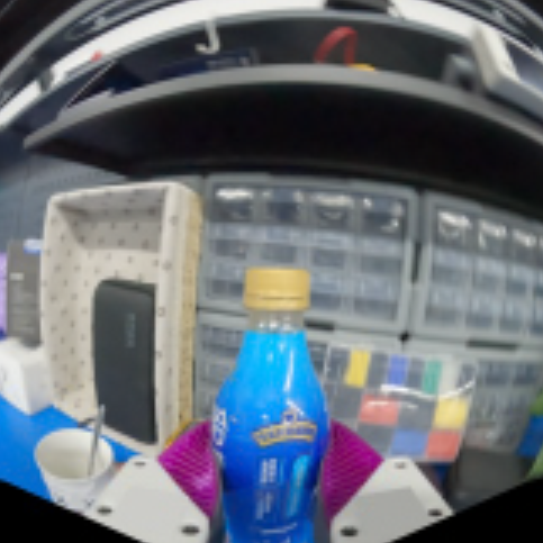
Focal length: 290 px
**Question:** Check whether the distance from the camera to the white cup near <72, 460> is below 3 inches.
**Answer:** no

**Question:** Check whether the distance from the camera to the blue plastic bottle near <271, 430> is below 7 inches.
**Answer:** yes

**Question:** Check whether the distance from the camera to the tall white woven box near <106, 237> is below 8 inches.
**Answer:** no

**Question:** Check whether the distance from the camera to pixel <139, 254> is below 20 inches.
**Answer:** yes

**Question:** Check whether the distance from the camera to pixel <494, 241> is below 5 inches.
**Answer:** no

